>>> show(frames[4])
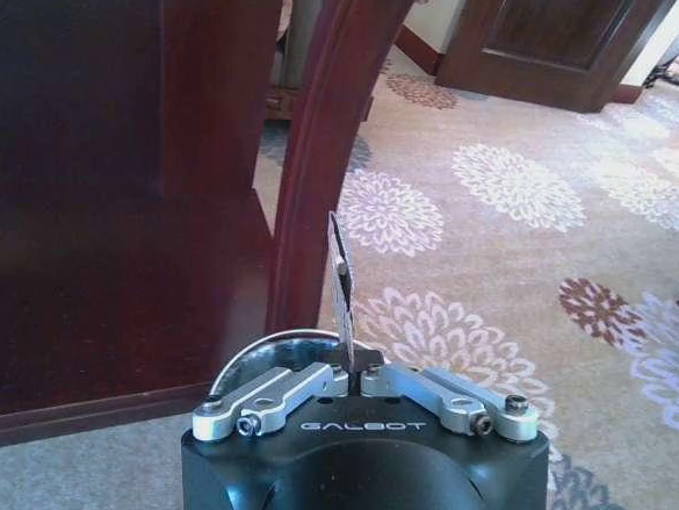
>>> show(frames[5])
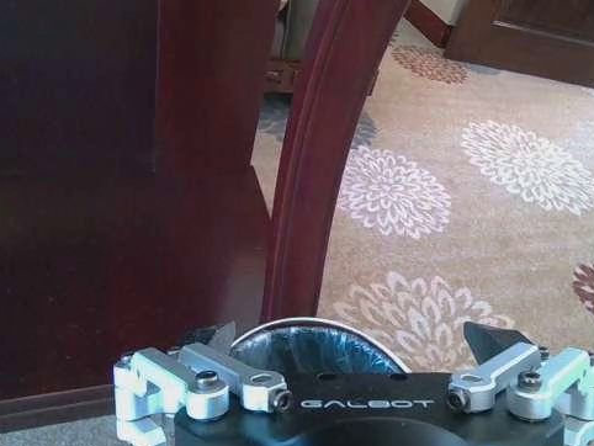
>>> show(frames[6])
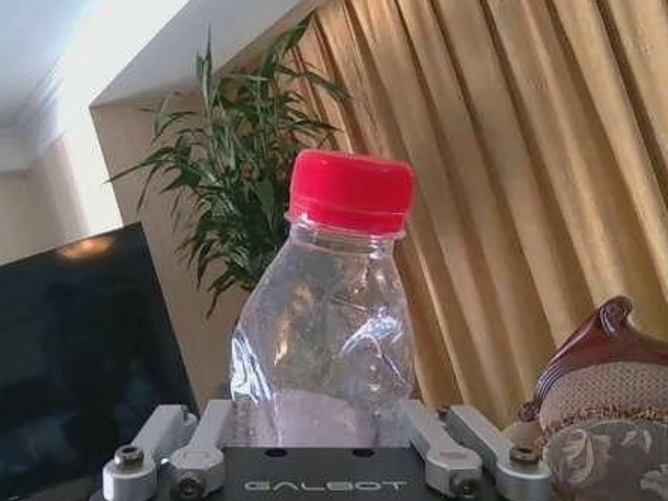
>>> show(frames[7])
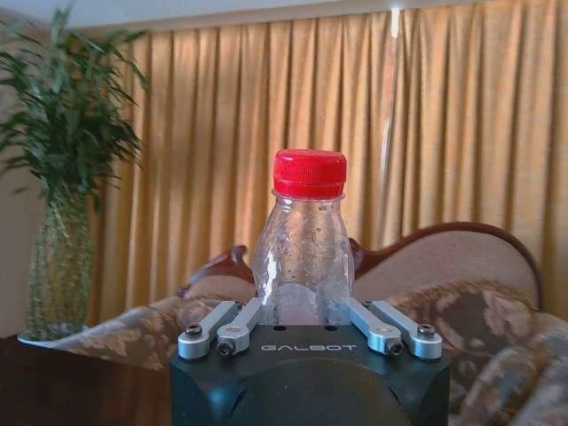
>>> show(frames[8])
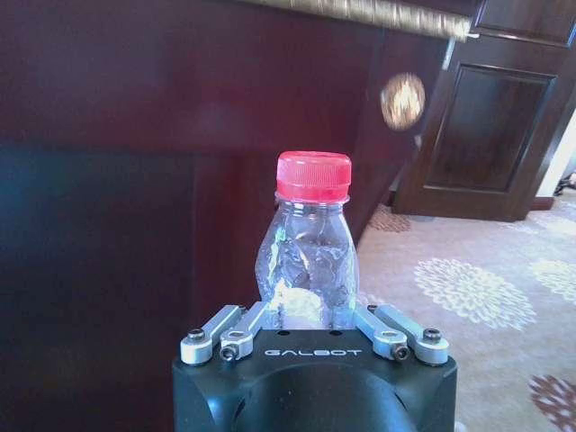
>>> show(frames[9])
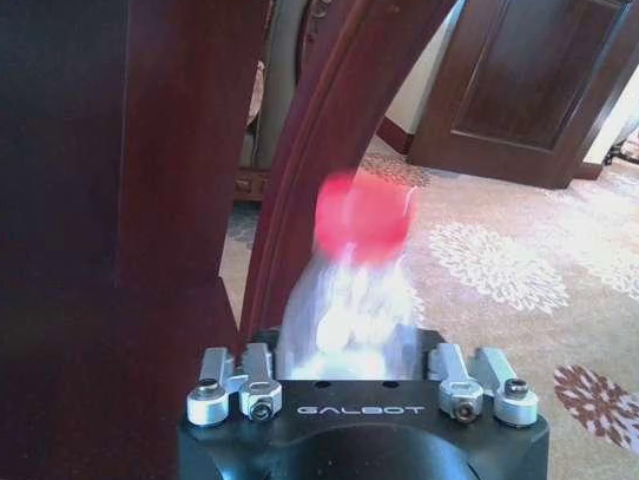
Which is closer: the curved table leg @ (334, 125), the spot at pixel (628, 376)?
The curved table leg @ (334, 125)

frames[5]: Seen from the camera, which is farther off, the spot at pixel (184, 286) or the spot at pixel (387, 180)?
The spot at pixel (387, 180)

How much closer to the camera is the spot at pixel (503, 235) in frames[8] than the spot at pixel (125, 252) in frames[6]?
0.48 m

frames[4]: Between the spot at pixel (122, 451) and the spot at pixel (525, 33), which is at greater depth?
The spot at pixel (525, 33)

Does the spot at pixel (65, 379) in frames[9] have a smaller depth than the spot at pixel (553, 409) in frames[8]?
Yes

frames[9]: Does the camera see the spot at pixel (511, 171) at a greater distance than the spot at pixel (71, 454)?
Yes

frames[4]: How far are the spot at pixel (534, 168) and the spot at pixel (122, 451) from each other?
1.43 m

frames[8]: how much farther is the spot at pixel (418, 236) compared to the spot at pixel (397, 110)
1.39 m

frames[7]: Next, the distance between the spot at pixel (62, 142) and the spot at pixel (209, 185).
0.92 m

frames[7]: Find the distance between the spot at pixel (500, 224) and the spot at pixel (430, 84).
0.92 m

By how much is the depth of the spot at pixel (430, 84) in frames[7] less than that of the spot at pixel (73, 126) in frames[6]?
0.69 m

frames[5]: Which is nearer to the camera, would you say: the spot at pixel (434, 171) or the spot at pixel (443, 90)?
The spot at pixel (434, 171)

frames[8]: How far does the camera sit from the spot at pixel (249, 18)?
0.25 m

